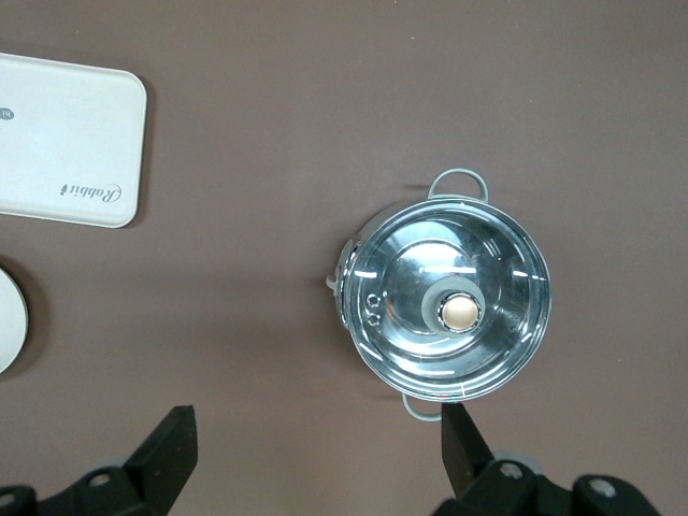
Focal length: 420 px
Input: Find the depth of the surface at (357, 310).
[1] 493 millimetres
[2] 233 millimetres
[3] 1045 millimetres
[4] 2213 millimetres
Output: 1
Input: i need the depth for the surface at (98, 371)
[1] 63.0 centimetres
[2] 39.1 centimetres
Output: 1
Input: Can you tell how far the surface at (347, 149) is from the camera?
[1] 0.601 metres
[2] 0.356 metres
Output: 1
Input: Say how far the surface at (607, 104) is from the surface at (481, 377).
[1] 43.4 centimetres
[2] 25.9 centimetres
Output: 1
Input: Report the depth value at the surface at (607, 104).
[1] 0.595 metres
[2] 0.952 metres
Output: 1
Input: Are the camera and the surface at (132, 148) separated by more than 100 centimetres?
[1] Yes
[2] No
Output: 2
